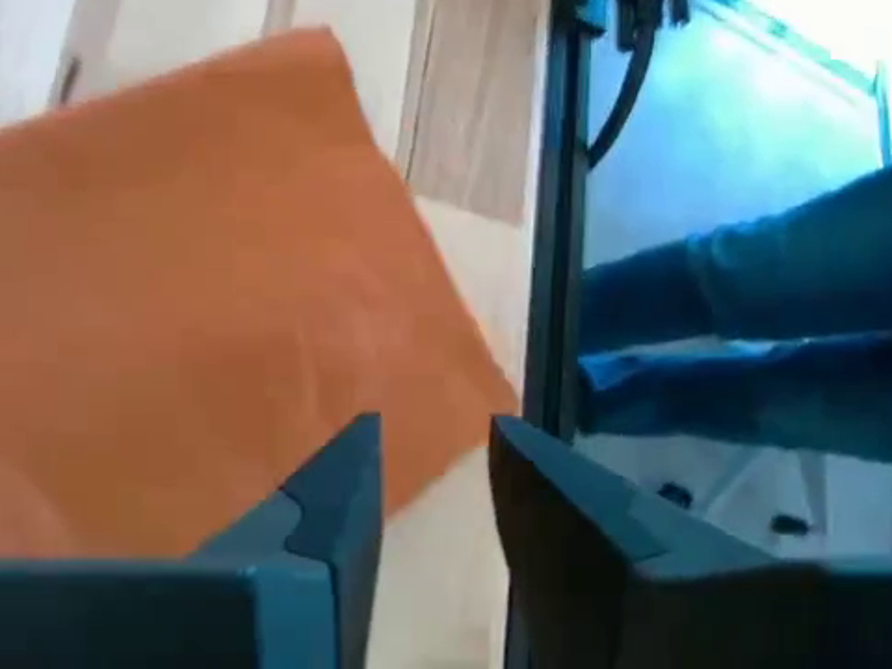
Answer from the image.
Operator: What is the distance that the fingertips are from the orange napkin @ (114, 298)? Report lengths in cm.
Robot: 8.4
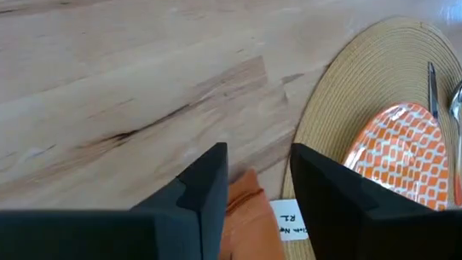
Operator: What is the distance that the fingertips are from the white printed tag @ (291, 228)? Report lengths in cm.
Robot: 14.9
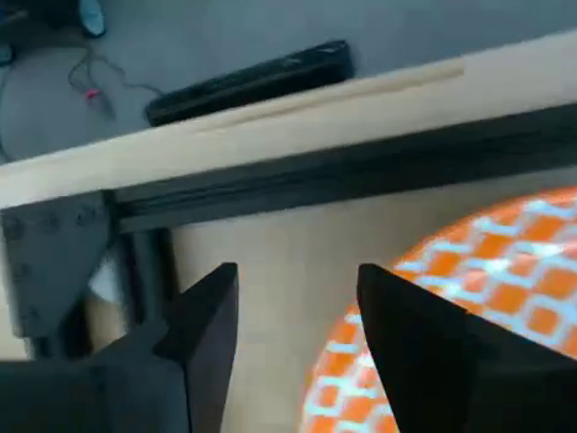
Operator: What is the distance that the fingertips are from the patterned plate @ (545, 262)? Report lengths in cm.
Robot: 8.5
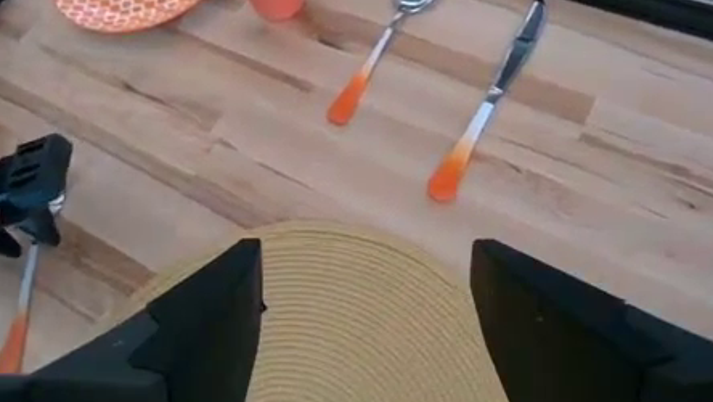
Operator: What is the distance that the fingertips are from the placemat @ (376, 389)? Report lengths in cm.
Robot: 29.9
